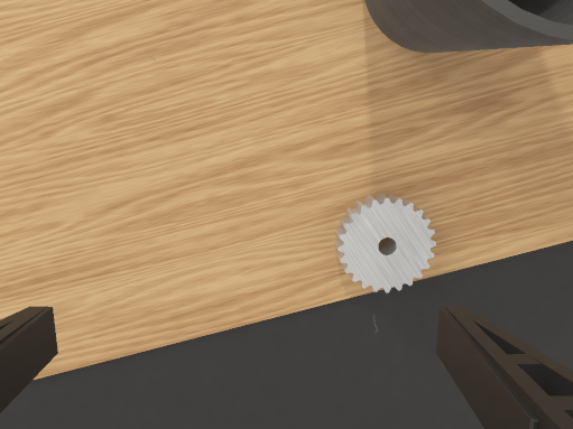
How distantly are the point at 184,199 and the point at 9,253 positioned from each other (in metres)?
0.09

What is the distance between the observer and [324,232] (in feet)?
0.68

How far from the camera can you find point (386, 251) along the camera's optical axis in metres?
0.20

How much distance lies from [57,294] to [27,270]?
0.02 meters

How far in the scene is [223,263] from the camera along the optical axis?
0.682ft

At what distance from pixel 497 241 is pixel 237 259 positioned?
13.0cm

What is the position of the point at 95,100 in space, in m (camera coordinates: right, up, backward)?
(-0.087, 0.052, -0.189)

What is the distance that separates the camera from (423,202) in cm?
20.4

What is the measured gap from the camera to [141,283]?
20.9 cm

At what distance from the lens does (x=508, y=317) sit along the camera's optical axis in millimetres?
221

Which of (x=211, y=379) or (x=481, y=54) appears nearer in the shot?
(x=481, y=54)

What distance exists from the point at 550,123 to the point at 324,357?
0.525 feet

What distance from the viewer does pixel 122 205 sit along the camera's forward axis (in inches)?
7.89

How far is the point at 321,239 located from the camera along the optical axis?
20.7cm

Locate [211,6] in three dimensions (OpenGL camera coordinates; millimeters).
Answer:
(-33, 92, -182)

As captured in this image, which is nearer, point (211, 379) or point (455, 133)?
point (455, 133)

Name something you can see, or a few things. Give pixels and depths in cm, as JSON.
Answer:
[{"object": "gear", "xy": [397, 251], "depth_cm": 19.6}]
